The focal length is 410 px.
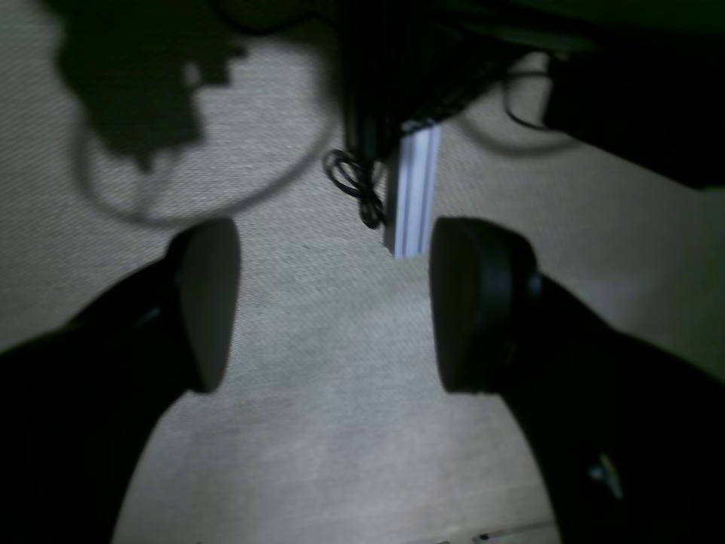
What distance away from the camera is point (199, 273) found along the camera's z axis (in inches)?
3.34

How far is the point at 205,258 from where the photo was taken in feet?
0.29

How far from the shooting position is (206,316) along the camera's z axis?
0.287 feet

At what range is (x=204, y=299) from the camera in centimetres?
8.7

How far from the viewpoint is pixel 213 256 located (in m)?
0.09

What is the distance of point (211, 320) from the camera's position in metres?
0.09
